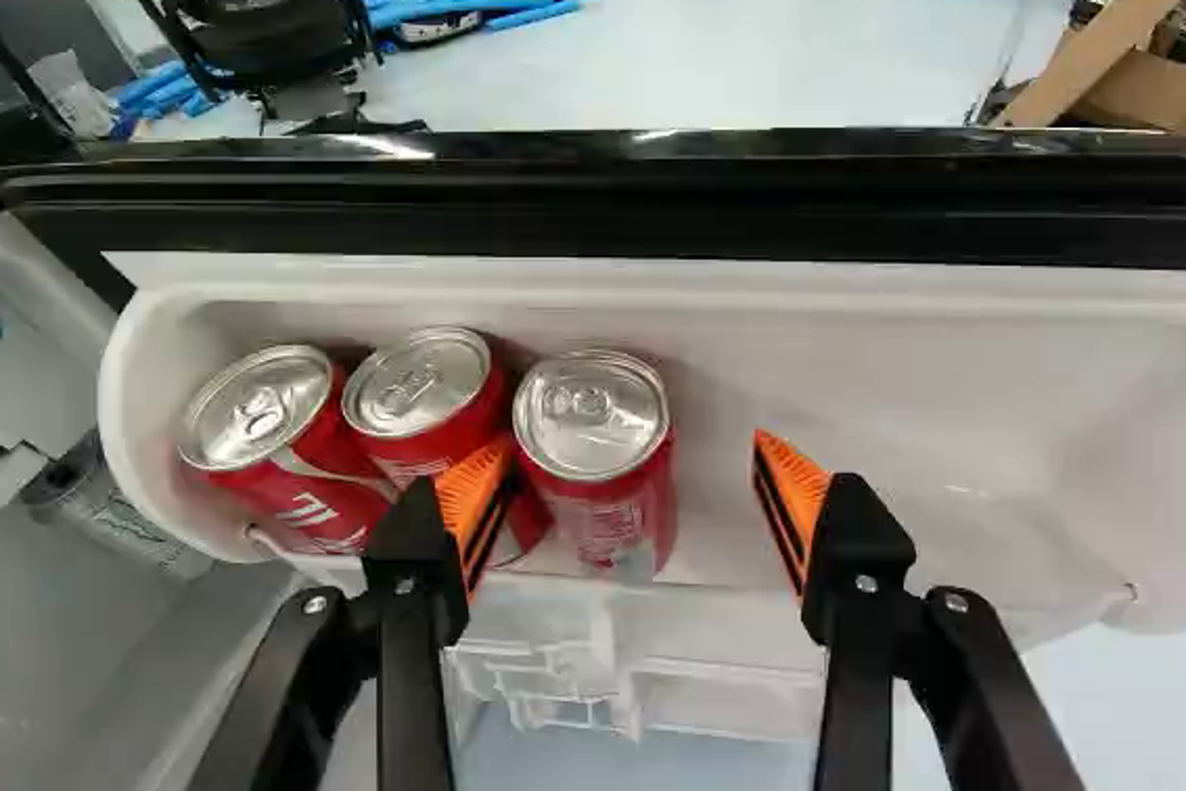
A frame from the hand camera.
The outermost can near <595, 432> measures 1.9 inches across.
